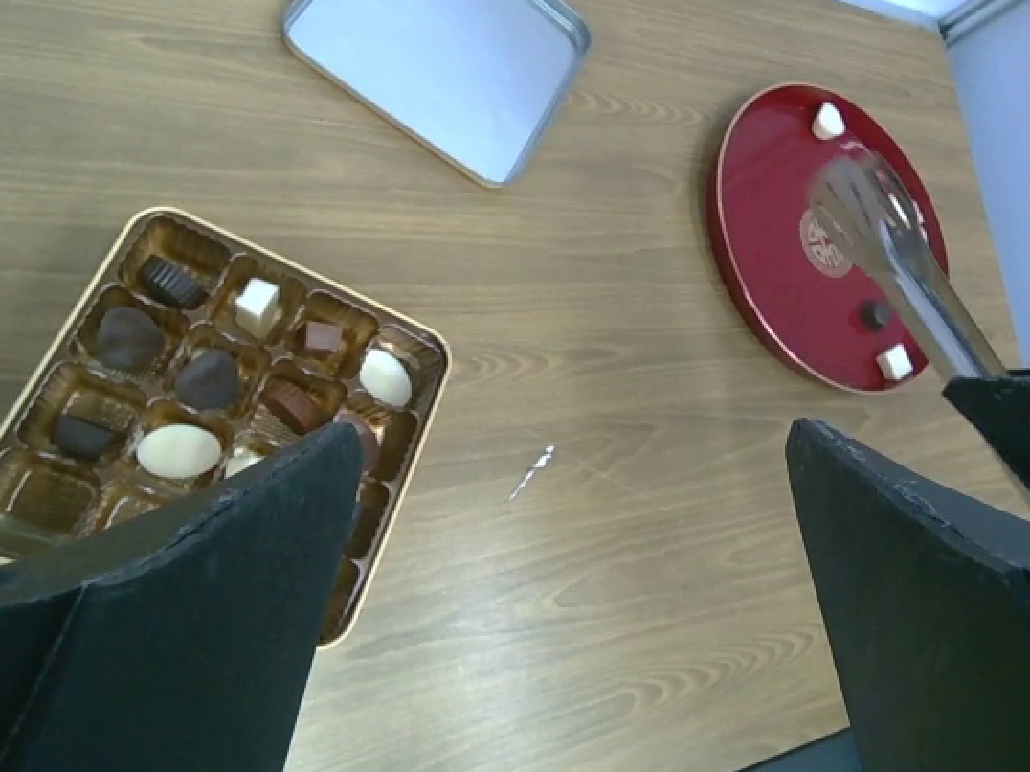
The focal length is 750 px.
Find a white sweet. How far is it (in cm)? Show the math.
Pixel: (175, 453)
Edge pixels: (179, 424), (179, 477)
Apparent size = 477 − 424 = 53 px
Actual size ≈ 2.8 cm
Distance from the camera = focal length × actual size / apparent size = 750 × 2.8 / 53 = 39.6 cm
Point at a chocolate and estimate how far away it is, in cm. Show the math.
Pixel: (127, 338)
Edge pixels: (130, 307), (130, 368)
Apparent size = 368 − 307 = 61 px
Actual size ≈ 3.2 cm
Distance from the camera = focal length × actual size / apparent size = 750 × 3.2 / 61 = 39.3 cm
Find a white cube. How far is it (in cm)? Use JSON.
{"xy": [893, 363], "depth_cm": 69.5}
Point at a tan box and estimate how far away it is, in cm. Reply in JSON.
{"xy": [29, 497], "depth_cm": 35.8}
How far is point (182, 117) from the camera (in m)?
0.449
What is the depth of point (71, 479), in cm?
36.6
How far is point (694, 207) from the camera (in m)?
0.641
